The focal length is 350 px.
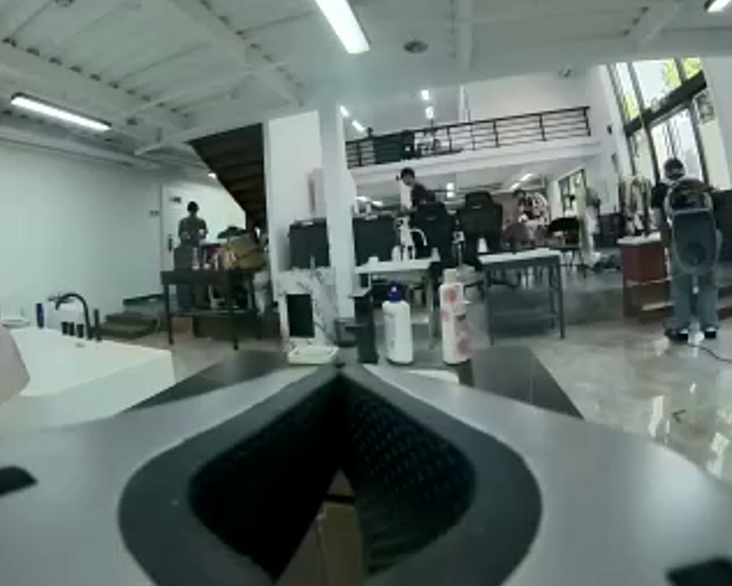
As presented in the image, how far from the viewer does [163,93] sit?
3.307 meters

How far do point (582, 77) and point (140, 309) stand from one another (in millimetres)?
8278

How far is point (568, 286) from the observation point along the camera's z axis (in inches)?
153.52

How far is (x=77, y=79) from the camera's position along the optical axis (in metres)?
2.475

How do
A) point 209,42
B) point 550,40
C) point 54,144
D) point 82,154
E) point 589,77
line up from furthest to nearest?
1. point 589,77
2. point 82,154
3. point 54,144
4. point 550,40
5. point 209,42

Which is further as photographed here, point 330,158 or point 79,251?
point 79,251

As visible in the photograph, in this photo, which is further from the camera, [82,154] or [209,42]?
[82,154]

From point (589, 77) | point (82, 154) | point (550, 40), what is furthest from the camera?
point (589, 77)

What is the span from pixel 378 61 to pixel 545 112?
11.457 feet

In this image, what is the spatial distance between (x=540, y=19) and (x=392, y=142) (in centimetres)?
327.4

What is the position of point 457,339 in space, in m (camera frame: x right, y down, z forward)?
(0.217, 0.114, 0.848)

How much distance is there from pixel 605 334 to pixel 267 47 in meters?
4.237

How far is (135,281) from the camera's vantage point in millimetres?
5249

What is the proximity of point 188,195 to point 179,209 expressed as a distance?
1.021 feet

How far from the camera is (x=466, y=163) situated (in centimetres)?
548.4

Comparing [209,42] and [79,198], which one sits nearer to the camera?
[209,42]

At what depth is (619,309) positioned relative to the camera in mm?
3451

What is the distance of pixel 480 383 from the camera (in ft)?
2.478

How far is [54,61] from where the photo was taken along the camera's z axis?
6.989 ft

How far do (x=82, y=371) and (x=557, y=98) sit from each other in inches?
269.00

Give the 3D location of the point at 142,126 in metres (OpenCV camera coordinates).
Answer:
(-3.170, -2.196, 3.957)

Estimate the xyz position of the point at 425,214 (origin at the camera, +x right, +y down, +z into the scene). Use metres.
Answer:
(0.678, -0.873, 3.877)

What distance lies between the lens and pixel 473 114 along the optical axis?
5351 mm
